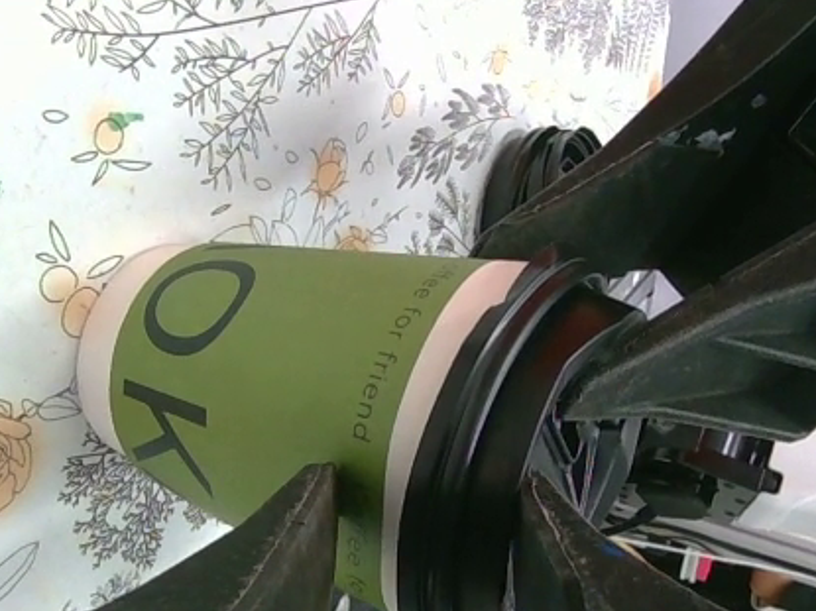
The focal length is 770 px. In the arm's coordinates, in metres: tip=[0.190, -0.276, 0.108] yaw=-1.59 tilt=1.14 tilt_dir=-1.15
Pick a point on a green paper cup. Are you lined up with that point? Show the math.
Green paper cup: at (240, 364)
Spot straight below the gripper: (116, 390)
Gap right in the picture ≈ -0.002 m
Gap up in the picture ≈ 0.017 m
Picture right, in the arm's axes = (cos(yaw), sin(yaw)) = (cos(-1.59), sin(-1.59)) = (-0.019, -1.000)
Picture up, in the arm's axes = (-sin(yaw), cos(yaw)) = (1.000, -0.019)
Move = gap right × picture right + gap up × picture up = -0.002 × (-0.019, -1.000) + 0.017 × (1.000, -0.019) = (0.017, 0.002) m
Goal = tip + move = (0.190, -0.276) + (0.017, 0.002) = (0.207, -0.274) m
Distance to move = √(0.017² + 0.002²) = 0.017 m
Lined up (within 0.02 m)? 0.017 < 0.02, so yes
